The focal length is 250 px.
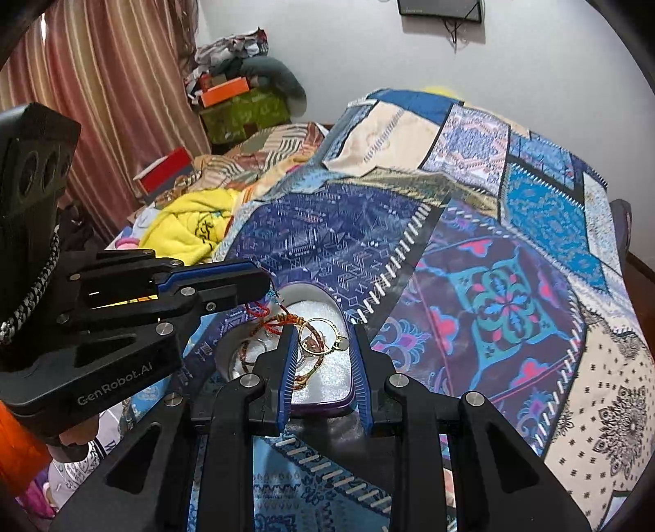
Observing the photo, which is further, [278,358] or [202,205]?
[202,205]

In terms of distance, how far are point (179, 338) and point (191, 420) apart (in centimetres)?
3.2

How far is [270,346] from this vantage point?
176 mm

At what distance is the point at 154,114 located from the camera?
1.188m

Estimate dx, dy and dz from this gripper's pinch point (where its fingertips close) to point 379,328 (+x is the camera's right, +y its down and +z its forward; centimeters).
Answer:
(4.8, 1.0, 6.7)

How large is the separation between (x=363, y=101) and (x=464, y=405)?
676 millimetres

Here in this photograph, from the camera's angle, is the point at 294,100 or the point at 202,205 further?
the point at 294,100

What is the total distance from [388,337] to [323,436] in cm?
9.1

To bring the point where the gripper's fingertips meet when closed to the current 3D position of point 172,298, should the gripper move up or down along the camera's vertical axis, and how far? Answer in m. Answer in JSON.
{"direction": "up", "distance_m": 0.024}

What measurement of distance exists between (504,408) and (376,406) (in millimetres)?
158

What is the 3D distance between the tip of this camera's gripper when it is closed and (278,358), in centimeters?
3.9

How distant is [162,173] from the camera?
0.936m

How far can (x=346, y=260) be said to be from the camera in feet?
0.789

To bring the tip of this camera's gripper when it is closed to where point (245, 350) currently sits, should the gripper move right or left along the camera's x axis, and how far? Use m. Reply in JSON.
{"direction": "left", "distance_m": 0.056}

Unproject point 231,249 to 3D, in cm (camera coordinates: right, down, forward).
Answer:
(-10.8, -2.6, 30.0)

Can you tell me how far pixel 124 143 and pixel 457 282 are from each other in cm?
187.0

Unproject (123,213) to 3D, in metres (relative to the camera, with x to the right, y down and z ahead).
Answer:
(-1.287, -0.378, 1.273)

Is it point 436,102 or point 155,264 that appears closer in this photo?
point 155,264

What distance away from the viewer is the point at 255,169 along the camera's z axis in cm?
84.5

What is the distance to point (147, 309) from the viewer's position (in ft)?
0.274

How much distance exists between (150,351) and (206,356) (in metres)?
0.155

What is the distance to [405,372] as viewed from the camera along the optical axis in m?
0.170

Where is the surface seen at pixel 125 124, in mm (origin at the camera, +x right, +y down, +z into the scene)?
(-1264, -959, 1078)

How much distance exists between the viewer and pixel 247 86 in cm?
112.3

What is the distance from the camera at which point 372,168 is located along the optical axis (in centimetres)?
44.5

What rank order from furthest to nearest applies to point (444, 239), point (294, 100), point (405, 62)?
point (294, 100), point (405, 62), point (444, 239)

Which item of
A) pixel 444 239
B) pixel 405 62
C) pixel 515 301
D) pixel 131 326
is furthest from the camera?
pixel 405 62
